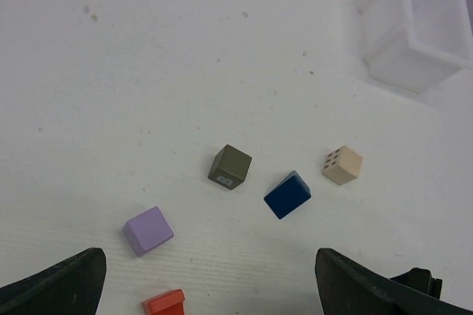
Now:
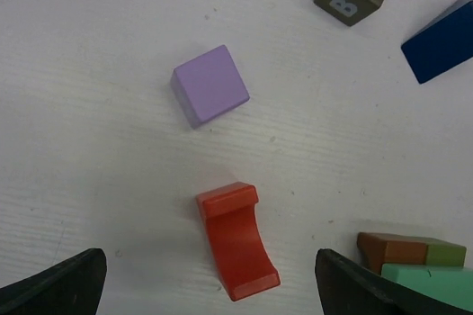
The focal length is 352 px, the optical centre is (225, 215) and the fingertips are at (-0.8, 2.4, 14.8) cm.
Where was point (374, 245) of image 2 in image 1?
out of view
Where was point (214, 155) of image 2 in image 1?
[153, 273]
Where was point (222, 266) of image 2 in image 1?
out of view
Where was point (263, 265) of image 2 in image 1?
out of view
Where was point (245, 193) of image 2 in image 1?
[176, 295]
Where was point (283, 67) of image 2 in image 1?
[193, 215]
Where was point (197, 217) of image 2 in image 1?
out of view
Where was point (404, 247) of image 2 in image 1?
out of view
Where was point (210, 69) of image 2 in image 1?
[150, 220]
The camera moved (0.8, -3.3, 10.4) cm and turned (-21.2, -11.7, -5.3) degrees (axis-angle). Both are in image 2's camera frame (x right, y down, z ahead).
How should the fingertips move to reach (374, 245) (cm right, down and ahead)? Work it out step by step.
Match in image 1: out of view, so can't triangulate
Depth by eye ≈ 21.9 cm
Right of the camera = (x - centre x) · depth / focal length = (374 - 225) · 21.9 / 352 = 9.3 cm
Down from the camera = (y - centre y) · depth / focal length = (245 - 215) · 21.9 / 352 = 1.9 cm
From the fingertips = (right, down, depth) - fingertips = (9.3, 1.9, 21.9) - (-0.8, 2.4, 14.8) = (10.1, -0.5, 7.1) cm
Between the fingers? no
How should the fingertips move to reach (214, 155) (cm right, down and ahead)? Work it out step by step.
Match in image 1: (153, 273)
Lens distortion: small
With the camera's turn undone = (153, 273) rotated by (21.2, 11.7, 5.3) degrees = (227, 138)
Disparity in y = 138 - 155 = -17 px
Pixels from centre = 138 - 215 = -77 px
Depth = (focal length · move down - pixels from centre · move ahead) / disparity = (352 · (-3.3) - (-77) · 10.4) / (-17) = (-1161.6 - (-800.8)) / (-17) = -360.8 / (-17) = 21.2 cm
Right of the camera = (x - centre x) · depth / focal length = (214 - 225) · 21.2 / 352 = -0.7 cm
Down from the camera = (y - centre y) · depth / focal length = (155 - 215) · 21.2 / 352 = -3.6 cm
From the fingertips = (right, down, depth) - fingertips = (-0.7, -3.6, 21.2) - (-0.8, 2.4, 14.8) = (0.1, -6.0, 6.4) cm
Between the fingers? no
